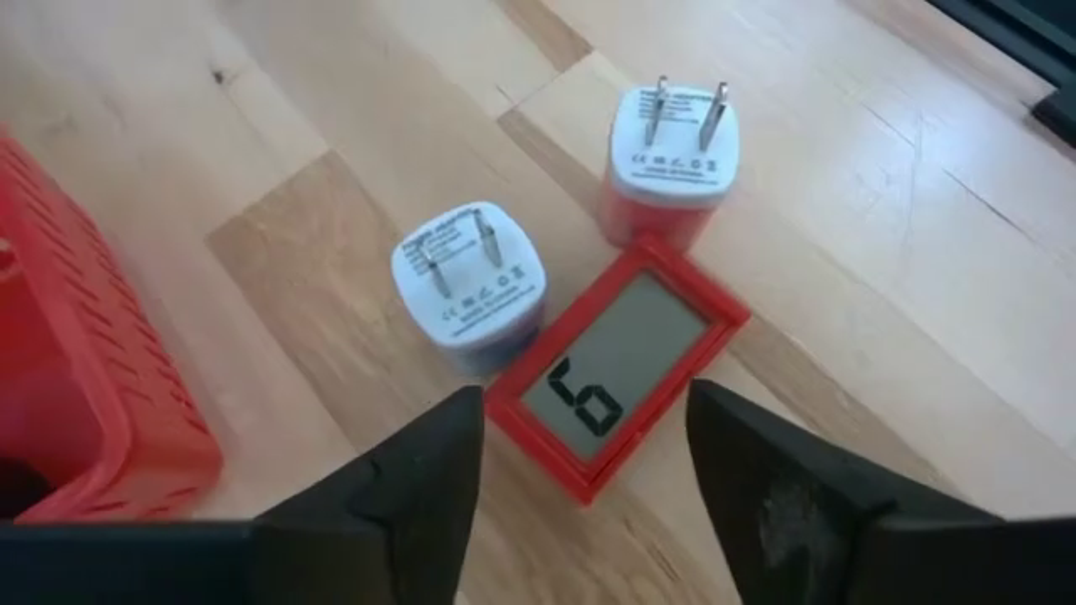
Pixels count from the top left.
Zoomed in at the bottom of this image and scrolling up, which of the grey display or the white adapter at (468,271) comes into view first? The grey display
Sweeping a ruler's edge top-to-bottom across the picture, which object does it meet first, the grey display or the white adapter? The white adapter
